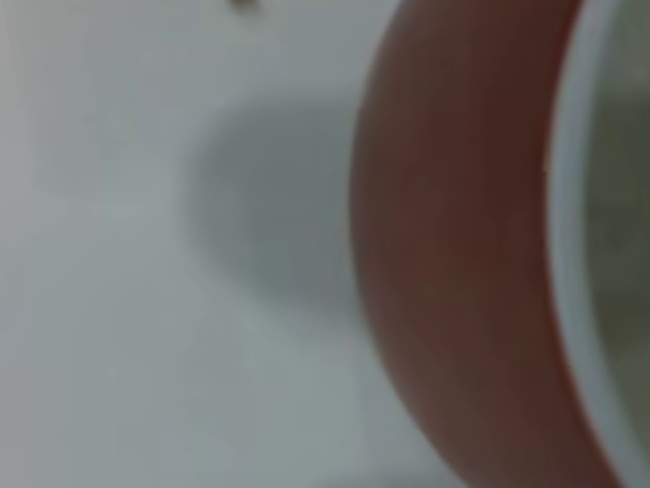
[request] How far is the surface at <223, 285> to the surface at <126, 144>? In cm, please.
[reply] 2.3 cm.
[request] is the surface at <126, 144> closer than 30 cm to the camera
(yes/no)
[reply] Yes.
[request] How far into the scene is the surface at <319, 355>, counting from the camera? In cm, please.
[reply] 17.3 cm.
[request] Say the depth of the surface at <134, 130>. In cm, please.
[reply] 16.9 cm.
[request] Along the viewing direction, how far away is the surface at <223, 285>? In cm, please.
[reply] 17.1 cm.
[request] Compute the norm of the vector from the surface at <134, 130> to the surface at <319, 355>. In cm, please.
[reply] 4.0 cm.
[request] Tell me how far into the scene the surface at <350, 97> sits, measured from the camera. In cm, please.
[reply] 17.0 cm.
